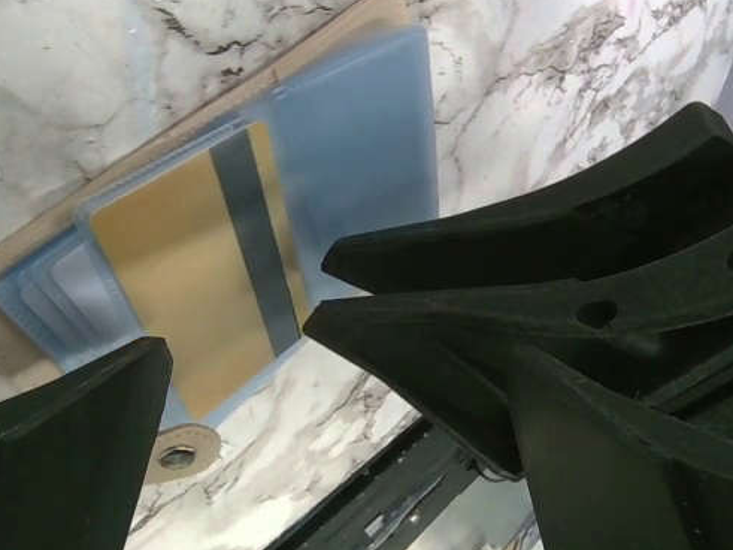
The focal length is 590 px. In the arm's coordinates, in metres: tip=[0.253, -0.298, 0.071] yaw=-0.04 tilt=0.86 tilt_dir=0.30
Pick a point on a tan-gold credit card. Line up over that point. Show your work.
Tan-gold credit card: at (197, 248)
Where the gripper would land: (224, 291)
Error right in the picture ≈ -0.007 m
Error up in the picture ≈ 0.018 m
Picture right, in the arm's axes = (cos(yaw), sin(yaw)) = (cos(-0.04), sin(-0.04)) = (0.999, -0.040)
Picture up, in the arm's axes = (-sin(yaw), cos(yaw)) = (0.040, 0.999)
Move = error right × picture right + error up × picture up = -0.007 × (0.999, -0.040) + 0.018 × (0.040, 0.999) = (-0.006, 0.018) m
Target = tip + move = (0.253, -0.298) + (-0.006, 0.018) = (0.247, -0.280) m
Distance to move = √((-0.006)² + 0.018²) = 0.019 m
Lined up to begin with (within 0.02 m)? 0.019 < 0.02, so yes
